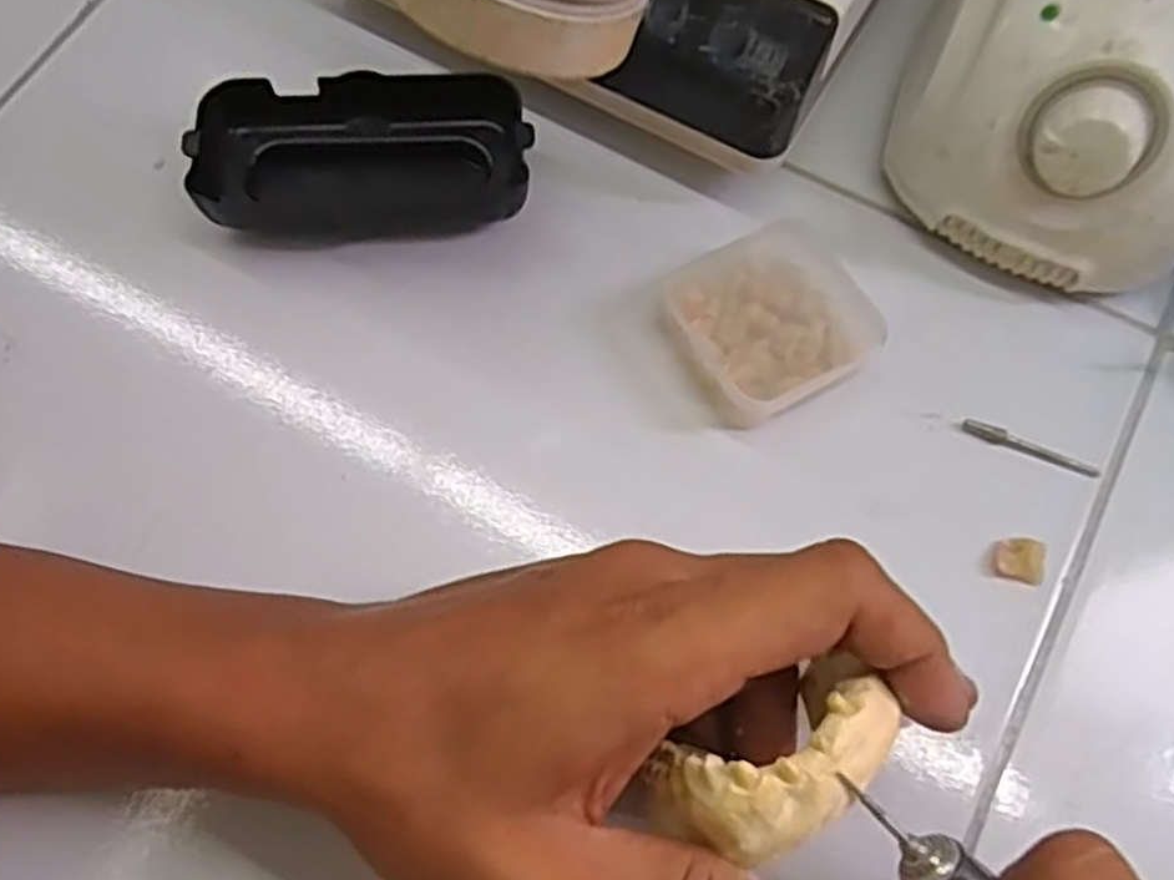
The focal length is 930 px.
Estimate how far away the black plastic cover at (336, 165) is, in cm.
31.8
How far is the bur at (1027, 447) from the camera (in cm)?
29.6
